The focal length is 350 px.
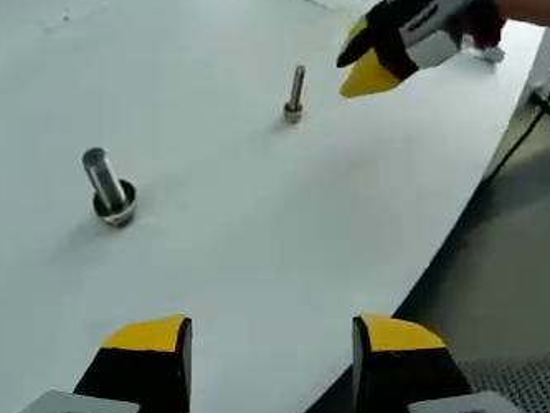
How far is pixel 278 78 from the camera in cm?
37.4

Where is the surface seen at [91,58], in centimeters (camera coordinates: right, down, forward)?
(-23.3, -18.1, 37.0)

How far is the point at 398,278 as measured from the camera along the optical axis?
0.26 meters

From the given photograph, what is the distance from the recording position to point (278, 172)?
0.994ft

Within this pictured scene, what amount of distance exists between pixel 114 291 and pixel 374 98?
1.075ft

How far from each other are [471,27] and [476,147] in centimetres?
21.5

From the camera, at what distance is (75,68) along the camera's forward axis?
359 millimetres

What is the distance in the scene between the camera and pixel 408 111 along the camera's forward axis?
36.9 centimetres

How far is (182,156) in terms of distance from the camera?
11.89 inches

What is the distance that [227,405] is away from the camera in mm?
200

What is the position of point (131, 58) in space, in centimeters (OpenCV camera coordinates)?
(-17.6, -17.7, 37.5)

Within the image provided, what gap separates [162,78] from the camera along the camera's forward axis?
35.7cm

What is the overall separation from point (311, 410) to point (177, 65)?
369 millimetres

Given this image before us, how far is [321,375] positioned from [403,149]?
0.23m

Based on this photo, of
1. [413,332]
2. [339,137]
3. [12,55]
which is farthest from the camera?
[12,55]

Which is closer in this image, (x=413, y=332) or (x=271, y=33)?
(x=413, y=332)

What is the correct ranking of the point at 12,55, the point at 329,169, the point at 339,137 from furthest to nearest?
the point at 12,55 → the point at 339,137 → the point at 329,169

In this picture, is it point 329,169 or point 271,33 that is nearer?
point 329,169

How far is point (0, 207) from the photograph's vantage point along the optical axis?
249mm

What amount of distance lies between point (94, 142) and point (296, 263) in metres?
0.22

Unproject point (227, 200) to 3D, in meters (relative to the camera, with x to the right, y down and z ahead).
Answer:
(-0.039, -0.004, 0.283)

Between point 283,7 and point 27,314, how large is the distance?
51.9 centimetres

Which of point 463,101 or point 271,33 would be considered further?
point 271,33
